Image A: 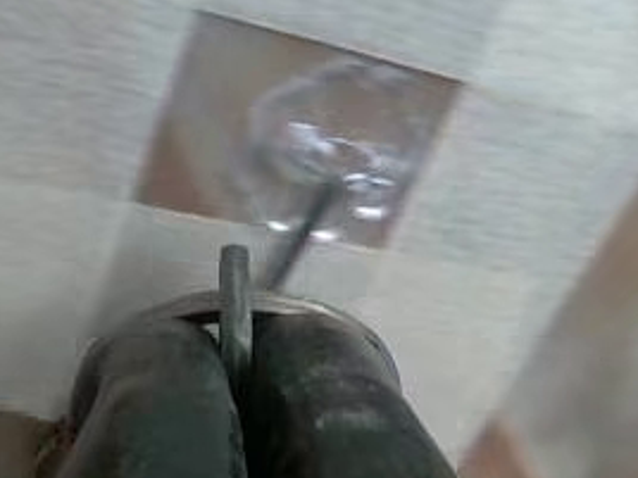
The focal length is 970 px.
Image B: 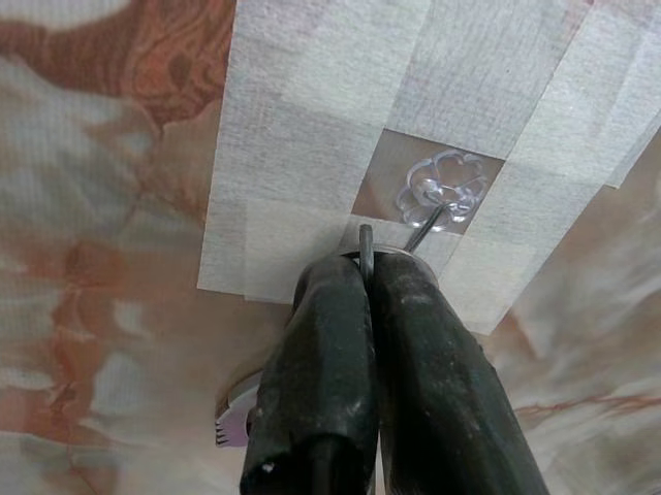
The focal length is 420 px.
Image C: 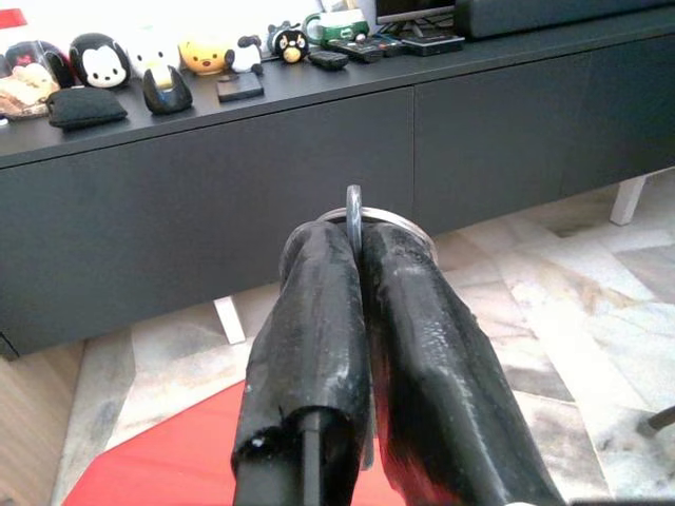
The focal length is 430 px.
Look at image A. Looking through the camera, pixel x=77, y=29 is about 9.0cm away.
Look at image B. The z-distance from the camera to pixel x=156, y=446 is 15.1cm.
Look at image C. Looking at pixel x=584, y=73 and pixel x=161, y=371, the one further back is pixel x=161, y=371.
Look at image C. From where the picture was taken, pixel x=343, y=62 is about 80.6cm away.
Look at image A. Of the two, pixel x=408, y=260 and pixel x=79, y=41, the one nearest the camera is pixel x=79, y=41.
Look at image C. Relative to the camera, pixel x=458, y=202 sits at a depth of 88.5cm.
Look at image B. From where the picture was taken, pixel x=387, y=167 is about 9.3cm away.
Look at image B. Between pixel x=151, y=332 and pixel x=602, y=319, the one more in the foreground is pixel x=151, y=332.
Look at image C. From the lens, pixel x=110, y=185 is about 65.3cm away.
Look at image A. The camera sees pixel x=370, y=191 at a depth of 11.2cm.
